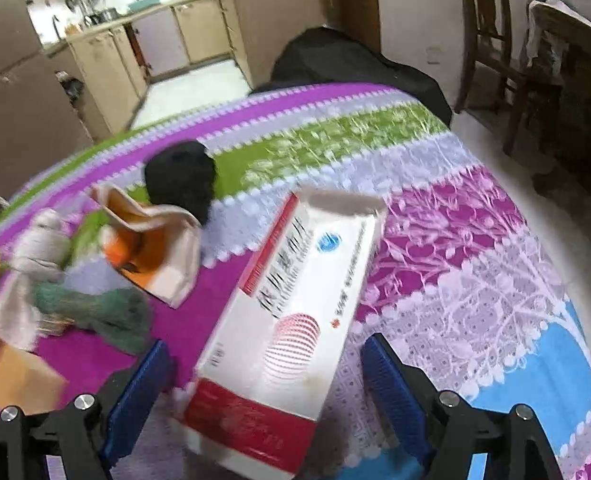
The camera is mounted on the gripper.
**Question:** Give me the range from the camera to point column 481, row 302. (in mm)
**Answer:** 124 mm

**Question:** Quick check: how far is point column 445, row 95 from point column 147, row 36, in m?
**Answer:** 2.483 m

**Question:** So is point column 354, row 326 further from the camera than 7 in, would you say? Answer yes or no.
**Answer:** no

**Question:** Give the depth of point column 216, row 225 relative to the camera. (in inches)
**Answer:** 6.9 in

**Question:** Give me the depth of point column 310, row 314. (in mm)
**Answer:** 116 mm

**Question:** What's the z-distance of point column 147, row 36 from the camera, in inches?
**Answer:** 76.5 in

